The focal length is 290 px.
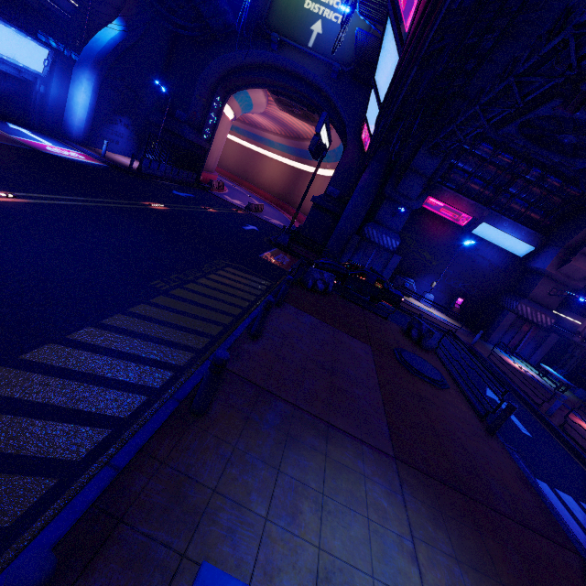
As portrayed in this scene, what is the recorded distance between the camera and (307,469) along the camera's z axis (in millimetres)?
4367

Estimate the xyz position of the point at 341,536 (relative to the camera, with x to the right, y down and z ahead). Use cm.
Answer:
(62, 306, 369)

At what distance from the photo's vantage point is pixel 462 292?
25406mm

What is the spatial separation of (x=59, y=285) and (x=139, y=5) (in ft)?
78.4

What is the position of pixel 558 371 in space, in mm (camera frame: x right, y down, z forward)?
(18936, 5573, 20859)

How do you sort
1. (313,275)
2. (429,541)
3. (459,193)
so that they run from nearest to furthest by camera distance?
(429,541), (313,275), (459,193)

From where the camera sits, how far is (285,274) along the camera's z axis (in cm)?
1452

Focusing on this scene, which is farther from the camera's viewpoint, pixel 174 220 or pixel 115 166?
pixel 115 166

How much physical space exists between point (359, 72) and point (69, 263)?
22369mm

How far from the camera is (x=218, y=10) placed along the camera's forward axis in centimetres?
2077

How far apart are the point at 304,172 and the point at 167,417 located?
50.9m

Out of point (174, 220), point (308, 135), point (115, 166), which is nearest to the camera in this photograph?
point (174, 220)

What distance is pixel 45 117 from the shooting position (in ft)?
62.4

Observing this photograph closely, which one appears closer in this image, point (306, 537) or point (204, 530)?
point (204, 530)

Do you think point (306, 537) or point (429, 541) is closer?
point (306, 537)

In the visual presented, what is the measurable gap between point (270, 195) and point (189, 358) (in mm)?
54495

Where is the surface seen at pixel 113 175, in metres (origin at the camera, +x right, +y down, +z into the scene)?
(-10.42, -6.81, 16.97)

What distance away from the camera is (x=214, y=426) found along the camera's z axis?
4312mm

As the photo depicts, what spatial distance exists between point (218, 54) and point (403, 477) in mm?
29420

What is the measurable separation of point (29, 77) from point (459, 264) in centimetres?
3258

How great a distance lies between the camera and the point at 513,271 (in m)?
24.4

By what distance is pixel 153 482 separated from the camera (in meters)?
3.28

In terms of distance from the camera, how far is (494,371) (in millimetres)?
15758
